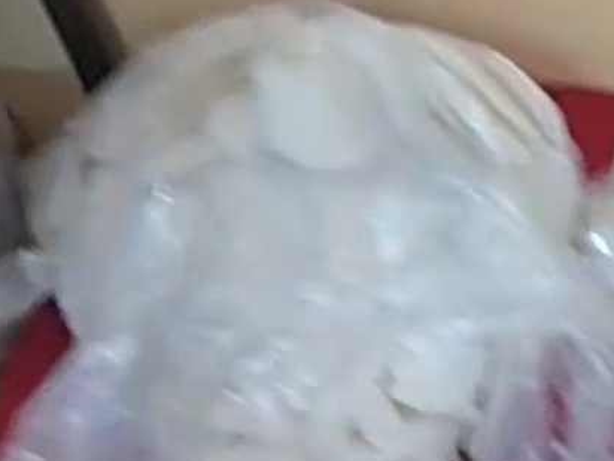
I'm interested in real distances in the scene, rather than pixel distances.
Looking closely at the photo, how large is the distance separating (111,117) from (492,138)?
8.05 inches

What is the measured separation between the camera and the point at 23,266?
58.7 cm

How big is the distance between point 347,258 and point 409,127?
0.239ft

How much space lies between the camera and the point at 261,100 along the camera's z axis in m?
0.55

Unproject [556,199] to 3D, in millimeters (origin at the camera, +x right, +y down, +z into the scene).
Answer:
(136, -18, 557)

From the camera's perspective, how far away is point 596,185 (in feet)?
2.00

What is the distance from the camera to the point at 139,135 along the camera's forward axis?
55.9cm

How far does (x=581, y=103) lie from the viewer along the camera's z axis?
0.65 meters

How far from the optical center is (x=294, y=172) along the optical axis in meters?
0.54

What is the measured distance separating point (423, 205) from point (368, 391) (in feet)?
0.32

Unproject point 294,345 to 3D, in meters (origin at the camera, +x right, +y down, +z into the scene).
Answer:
(-0.006, 0.058, 0.530)

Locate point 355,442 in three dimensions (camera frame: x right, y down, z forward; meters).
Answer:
(0.024, 0.106, 0.516)

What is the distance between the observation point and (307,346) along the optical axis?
1.728ft

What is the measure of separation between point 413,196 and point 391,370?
0.09m

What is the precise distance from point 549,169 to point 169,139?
7.86 inches

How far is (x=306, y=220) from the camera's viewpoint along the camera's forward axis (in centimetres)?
53.6

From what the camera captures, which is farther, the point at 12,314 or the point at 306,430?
the point at 12,314

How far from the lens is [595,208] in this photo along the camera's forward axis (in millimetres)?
596

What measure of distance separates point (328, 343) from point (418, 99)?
13.2 centimetres
